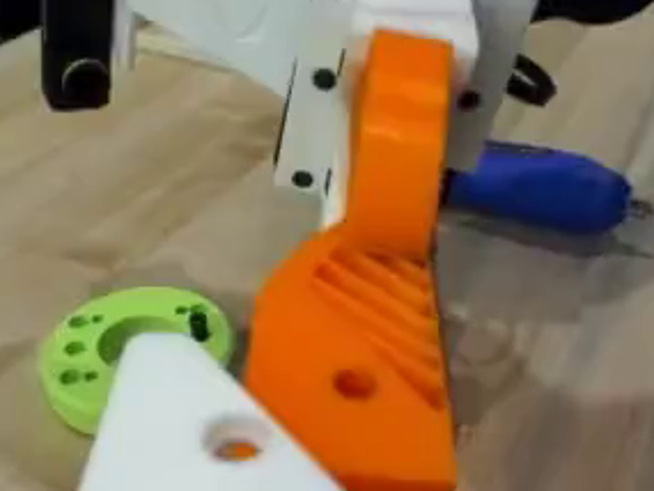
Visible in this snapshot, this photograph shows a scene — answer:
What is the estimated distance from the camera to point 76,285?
1.514ft

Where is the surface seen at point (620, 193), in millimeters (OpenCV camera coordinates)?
(167, -30, 473)

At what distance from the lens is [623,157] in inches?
22.74

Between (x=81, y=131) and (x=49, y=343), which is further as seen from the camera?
(x=81, y=131)

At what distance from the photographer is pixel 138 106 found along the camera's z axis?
25.34 inches

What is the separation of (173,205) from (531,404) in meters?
0.258

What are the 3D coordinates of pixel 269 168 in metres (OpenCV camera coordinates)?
(-0.039, -0.052, 0.567)

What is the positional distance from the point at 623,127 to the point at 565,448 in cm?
32.3

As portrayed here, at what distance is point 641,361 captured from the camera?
0.412 m

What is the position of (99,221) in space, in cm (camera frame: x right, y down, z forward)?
(-13.9, -1.5, 51.5)

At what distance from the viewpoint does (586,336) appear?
427mm

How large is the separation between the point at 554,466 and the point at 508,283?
0.415 ft

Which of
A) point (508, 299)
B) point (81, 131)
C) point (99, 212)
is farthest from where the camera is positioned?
point (81, 131)

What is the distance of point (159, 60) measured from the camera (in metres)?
0.719

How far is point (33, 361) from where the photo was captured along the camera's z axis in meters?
0.414

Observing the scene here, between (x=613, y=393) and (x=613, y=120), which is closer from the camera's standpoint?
(x=613, y=393)

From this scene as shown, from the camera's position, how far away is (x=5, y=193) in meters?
0.540

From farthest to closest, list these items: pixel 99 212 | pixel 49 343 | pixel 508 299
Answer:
pixel 99 212 > pixel 508 299 > pixel 49 343

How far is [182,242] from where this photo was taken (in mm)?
496

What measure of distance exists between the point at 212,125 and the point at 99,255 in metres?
0.170

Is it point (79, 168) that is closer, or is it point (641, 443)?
point (641, 443)

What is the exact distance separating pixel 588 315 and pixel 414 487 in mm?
333

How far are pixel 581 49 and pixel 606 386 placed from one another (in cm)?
42.6
